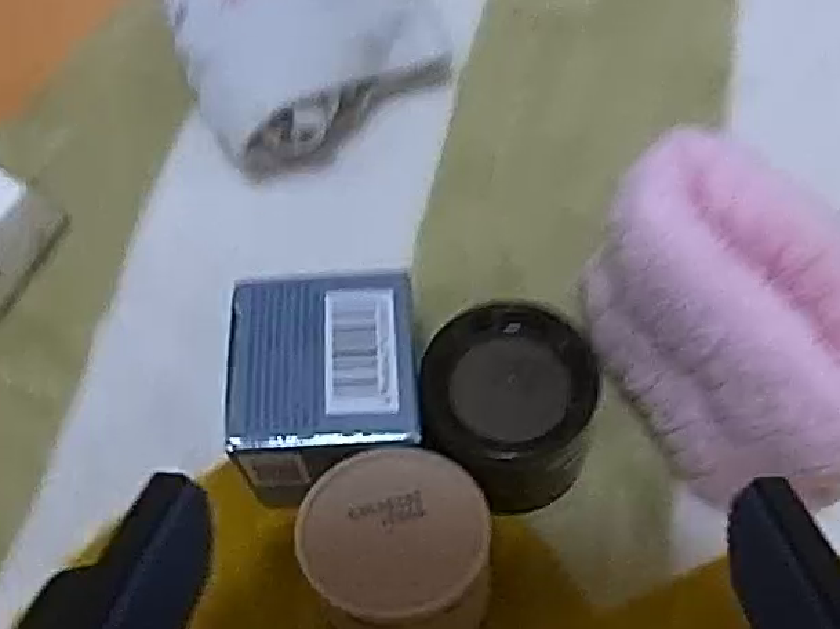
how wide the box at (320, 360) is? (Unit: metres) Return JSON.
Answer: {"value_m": 0.036}
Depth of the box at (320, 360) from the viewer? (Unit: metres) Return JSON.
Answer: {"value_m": 0.156}
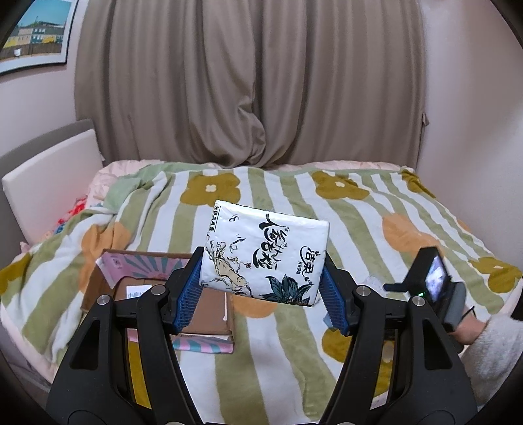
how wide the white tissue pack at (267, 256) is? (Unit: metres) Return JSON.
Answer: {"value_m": 0.060}
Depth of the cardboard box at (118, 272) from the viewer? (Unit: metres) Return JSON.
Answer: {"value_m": 0.385}
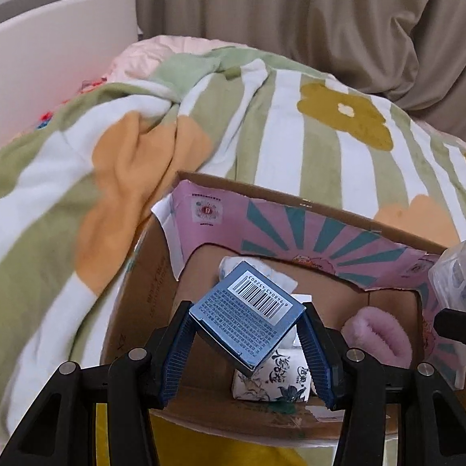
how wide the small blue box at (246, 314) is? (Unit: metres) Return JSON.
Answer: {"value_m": 0.036}
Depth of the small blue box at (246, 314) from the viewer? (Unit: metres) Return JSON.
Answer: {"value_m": 0.098}
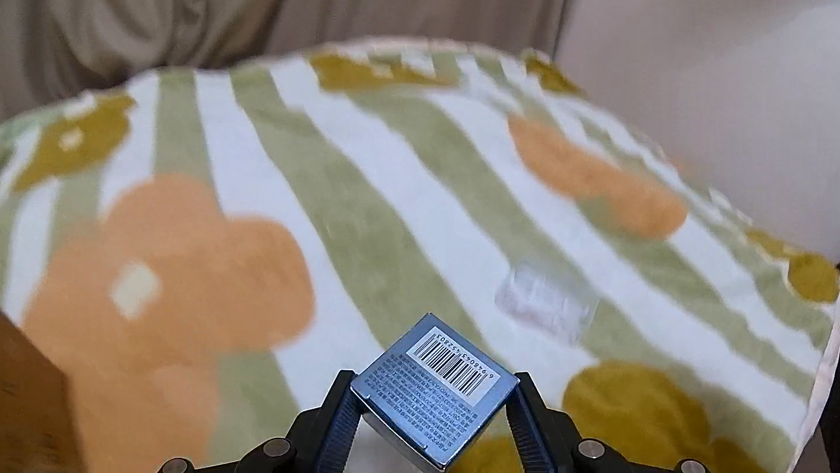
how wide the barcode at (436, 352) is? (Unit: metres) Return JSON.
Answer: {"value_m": 0.012}
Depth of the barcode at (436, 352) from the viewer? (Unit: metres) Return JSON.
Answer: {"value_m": 0.103}
